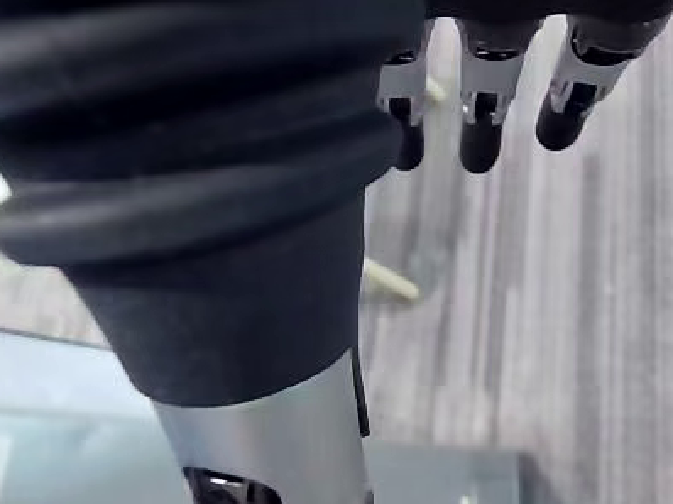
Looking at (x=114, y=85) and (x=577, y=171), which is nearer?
(x=114, y=85)

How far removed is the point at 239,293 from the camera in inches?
2.16

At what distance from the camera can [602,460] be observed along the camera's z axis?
484 millimetres

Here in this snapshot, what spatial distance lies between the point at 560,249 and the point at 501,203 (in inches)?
4.54

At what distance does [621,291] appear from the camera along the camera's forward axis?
544 millimetres

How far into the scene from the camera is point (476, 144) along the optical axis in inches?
7.21

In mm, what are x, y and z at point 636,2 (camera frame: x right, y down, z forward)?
(47, -40, 77)

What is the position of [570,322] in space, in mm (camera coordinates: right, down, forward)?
(274, 82, 567)

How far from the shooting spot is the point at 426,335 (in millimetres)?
699

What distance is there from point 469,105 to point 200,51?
136mm

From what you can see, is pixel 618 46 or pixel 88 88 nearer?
pixel 88 88

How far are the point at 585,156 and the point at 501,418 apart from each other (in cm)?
35.7

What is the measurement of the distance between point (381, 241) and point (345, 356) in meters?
0.760

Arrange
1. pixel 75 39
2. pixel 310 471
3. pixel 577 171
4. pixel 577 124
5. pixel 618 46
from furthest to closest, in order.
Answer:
1. pixel 577 171
2. pixel 577 124
3. pixel 618 46
4. pixel 310 471
5. pixel 75 39

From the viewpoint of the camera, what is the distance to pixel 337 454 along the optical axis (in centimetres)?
6.8

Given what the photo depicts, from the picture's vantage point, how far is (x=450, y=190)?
0.762m

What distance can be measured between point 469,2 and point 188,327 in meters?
0.059

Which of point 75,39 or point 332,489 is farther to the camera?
point 332,489

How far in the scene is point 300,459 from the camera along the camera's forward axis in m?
0.066

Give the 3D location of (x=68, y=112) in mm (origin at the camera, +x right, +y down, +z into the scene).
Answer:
(-22, -12, 46)

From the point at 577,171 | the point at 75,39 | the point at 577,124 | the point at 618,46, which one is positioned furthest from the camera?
the point at 577,171

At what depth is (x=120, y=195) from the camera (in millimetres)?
49

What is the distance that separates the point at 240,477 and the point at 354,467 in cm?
1.6
